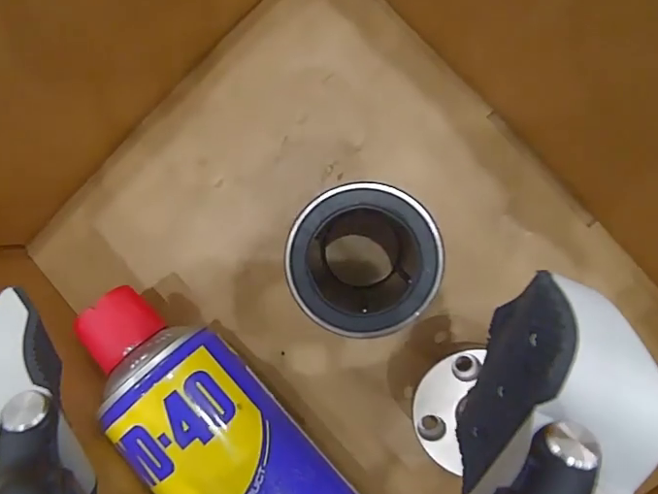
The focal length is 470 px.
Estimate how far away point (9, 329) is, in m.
0.10
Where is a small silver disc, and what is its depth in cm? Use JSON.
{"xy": [439, 404], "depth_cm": 19.3}
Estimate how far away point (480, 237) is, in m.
0.21
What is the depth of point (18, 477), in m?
0.07
